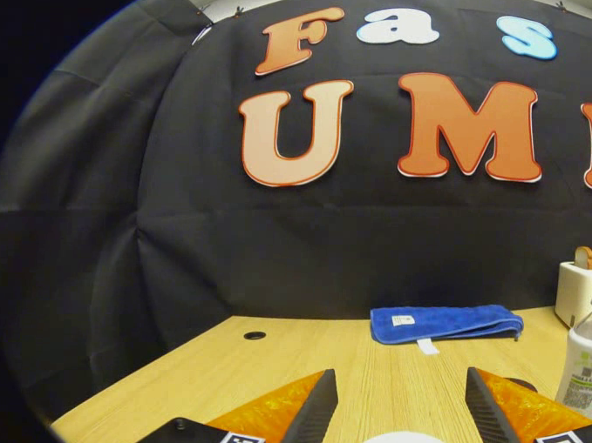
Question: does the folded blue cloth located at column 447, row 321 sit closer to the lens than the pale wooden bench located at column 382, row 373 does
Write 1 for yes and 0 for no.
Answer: 0

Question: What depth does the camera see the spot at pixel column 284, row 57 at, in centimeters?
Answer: 76.2 cm

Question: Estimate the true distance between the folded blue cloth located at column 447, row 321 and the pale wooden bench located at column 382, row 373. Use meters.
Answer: 0.247 m

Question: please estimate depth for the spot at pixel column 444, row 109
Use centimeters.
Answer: 59.0 cm

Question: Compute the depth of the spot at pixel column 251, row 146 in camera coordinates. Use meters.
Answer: 0.784 m

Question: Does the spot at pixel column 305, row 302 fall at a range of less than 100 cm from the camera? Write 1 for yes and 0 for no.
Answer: 1

